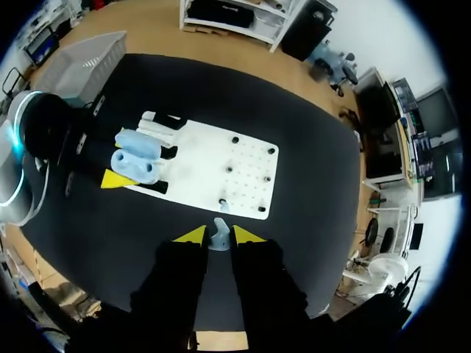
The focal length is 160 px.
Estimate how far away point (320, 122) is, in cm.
37.8
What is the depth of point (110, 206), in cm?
23.9
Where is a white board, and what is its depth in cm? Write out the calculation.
Position in the image: (213, 168)
Edge pixels: (195, 206), (213, 126)
Size in pixels = sqrt((213 - 195)^2 + (206 - 126)^2) = 82 px
Actual size: about 15.8 cm
Distance from the camera = focal length * actual size / size in pixels = 160 * 15.8 / 82 = 30.8 cm
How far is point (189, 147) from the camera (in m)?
0.287
